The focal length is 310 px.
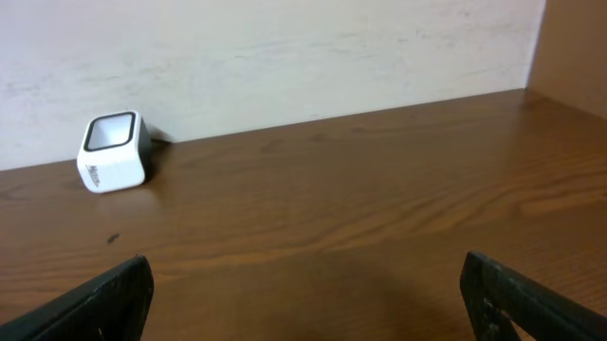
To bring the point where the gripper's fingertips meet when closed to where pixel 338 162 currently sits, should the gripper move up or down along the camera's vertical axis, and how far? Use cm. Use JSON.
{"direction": "up", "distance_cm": 4.5}

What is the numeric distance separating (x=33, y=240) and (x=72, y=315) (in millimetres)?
444

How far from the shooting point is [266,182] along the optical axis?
0.446 m

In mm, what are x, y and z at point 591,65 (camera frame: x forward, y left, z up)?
(497, -473, 168)

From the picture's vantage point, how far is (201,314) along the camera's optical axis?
273mm

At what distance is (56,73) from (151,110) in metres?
0.156

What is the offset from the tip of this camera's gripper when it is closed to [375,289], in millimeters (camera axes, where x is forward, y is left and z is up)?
(180, -67, -73)

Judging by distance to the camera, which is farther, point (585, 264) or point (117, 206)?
point (117, 206)

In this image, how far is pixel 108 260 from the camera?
1.131 feet

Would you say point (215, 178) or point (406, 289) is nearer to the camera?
point (406, 289)

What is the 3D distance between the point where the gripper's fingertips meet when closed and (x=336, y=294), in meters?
0.199

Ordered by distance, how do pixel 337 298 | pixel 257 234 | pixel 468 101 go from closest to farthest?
pixel 337 298, pixel 257 234, pixel 468 101

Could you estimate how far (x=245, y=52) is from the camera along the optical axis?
1.743 ft

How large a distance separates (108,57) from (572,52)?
78.8 cm

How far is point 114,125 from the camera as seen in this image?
49.2 centimetres

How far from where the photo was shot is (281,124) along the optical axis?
23.90 inches

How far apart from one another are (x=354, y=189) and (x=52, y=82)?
53.7 centimetres

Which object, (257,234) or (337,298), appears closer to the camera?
(337,298)

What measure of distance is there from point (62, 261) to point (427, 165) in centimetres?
47.4

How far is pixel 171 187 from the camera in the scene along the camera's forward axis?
18.23 inches

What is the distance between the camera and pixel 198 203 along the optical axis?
16.48 inches

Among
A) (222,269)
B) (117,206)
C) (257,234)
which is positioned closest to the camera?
(222,269)

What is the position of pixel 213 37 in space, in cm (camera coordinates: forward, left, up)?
(51.4, 14.5, 22.1)

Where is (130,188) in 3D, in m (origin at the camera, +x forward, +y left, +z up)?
(0.475, 0.264, -0.029)

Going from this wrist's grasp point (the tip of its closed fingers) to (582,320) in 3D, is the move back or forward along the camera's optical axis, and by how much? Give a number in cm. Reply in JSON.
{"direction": "back", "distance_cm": 3.7}

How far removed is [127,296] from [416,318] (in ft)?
0.759

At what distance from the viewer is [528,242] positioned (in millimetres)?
298
